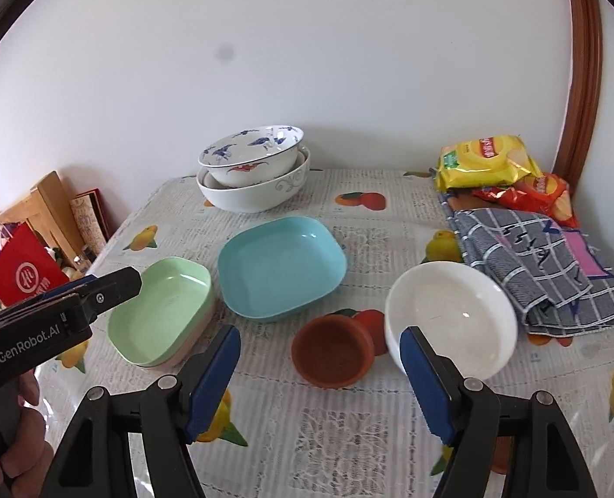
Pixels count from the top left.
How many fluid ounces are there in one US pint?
16 US fluid ounces
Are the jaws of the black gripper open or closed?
Open
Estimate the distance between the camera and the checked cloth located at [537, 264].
About 249 mm.
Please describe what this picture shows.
A black gripper reaches over a table with a fruit-patterned covering, on which there are several bowls and dishes, a checked cloth, and yellow and red packets.
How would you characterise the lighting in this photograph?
The scene is brightly and fairly evenly lit.
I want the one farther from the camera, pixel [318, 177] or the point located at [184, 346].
I'd go with pixel [318, 177].
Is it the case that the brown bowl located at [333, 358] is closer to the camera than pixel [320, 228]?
Yes
